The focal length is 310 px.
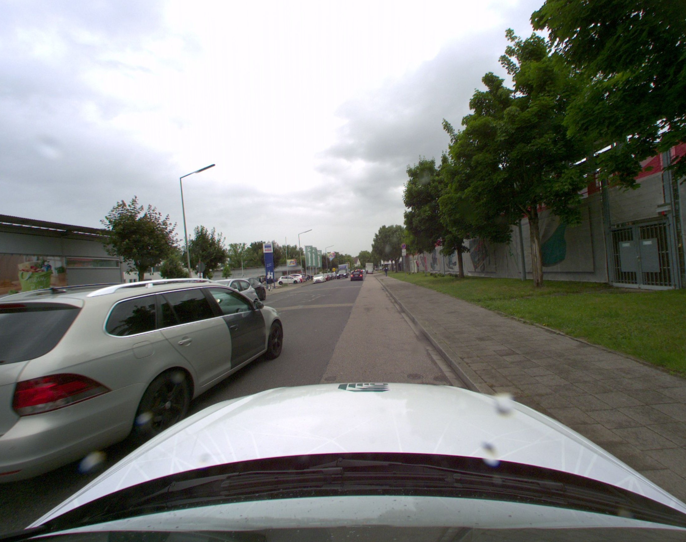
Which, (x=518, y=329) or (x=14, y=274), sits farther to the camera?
(x=14, y=274)

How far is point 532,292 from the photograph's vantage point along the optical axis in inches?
402

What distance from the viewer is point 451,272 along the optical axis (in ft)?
102

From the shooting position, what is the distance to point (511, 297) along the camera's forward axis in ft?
33.0

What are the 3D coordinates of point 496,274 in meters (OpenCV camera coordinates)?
(10.56, 0.26, 20.25)

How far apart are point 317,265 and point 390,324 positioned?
54.5 m

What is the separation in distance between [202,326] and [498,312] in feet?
23.0

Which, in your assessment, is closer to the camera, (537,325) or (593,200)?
(537,325)

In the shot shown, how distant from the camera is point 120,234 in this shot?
17654mm

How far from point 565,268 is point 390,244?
4962 cm

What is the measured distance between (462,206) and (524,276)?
564cm

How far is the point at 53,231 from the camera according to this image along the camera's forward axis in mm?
17011

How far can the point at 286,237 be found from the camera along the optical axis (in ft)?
148

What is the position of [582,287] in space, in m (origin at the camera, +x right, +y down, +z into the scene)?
(8.65, 0.59, 10.52)

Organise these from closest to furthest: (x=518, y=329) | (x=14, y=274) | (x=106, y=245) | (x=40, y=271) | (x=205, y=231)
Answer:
(x=518, y=329), (x=14, y=274), (x=40, y=271), (x=106, y=245), (x=205, y=231)

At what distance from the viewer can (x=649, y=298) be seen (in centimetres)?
665

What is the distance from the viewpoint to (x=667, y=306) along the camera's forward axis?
574cm

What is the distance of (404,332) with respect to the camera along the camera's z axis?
7260 millimetres

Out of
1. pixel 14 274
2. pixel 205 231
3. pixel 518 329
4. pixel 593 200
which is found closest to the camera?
pixel 518 329

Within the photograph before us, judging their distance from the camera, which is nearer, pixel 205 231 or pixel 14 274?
pixel 14 274

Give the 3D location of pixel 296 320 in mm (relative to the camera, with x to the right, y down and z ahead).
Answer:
(-1399, 1509, 9665)

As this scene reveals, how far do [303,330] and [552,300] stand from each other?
6.72 meters

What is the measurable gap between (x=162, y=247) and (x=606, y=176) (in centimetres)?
2043
